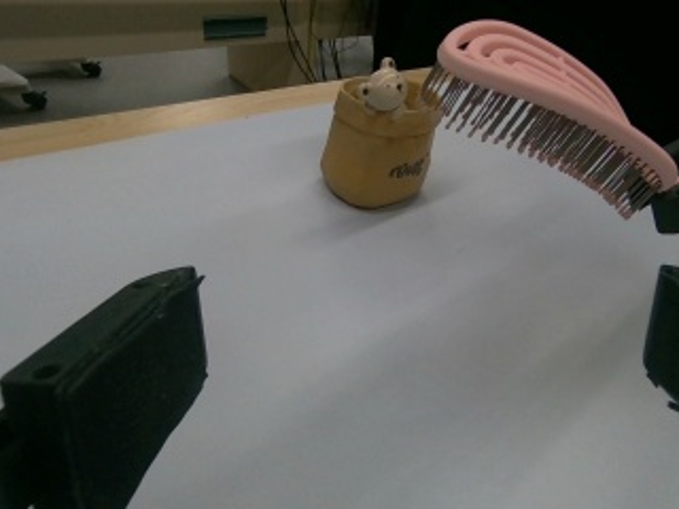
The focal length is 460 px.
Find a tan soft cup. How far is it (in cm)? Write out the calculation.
Location: (376, 158)
Edge pixels: (330, 130), (429, 154)
Span in the image = √((429 − 330)² + (154 − 130)²) = 102 px
Actual span ≈ 7.5 cm
Distance from the camera = focal length × actual span / span in the image = 460 × 7.5 / 102 = 33.8 cm
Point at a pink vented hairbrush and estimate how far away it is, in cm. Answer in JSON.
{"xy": [516, 94], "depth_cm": 17.1}
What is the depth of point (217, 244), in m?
0.295
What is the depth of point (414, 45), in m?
1.430
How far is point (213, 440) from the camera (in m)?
0.198
